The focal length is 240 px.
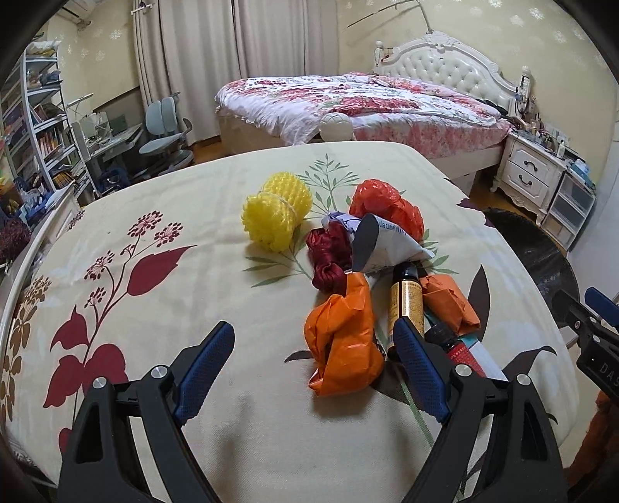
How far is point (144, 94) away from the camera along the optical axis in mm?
1584

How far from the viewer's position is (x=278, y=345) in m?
0.150

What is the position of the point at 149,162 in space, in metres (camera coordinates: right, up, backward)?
(-1.800, 1.088, -2.031)

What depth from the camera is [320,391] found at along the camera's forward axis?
11.2 centimetres

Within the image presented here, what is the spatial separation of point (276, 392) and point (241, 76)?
3046 millimetres

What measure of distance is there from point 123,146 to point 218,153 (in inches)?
41.28

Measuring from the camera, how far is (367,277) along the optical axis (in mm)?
185

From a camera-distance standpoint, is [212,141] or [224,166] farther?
[212,141]

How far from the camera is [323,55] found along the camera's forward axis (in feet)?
7.498

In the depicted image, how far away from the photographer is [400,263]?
0.169 meters

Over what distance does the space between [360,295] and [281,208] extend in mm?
96

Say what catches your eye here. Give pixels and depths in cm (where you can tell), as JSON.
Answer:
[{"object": "orange bag", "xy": [344, 333], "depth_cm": 11.8}, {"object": "red bag", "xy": [387, 207], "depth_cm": 19.4}, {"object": "yellow foam net", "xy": [277, 219]}, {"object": "worktop", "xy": [186, 294], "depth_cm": 18.0}, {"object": "gold bottle", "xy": [405, 300], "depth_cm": 14.4}]

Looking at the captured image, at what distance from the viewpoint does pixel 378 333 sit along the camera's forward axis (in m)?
0.152

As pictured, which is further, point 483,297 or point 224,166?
point 224,166

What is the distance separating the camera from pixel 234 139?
1643 mm

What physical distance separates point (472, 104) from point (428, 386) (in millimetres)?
1840

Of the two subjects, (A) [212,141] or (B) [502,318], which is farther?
(A) [212,141]

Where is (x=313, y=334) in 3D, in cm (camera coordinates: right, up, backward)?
(0.1, -3.9, -12.3)
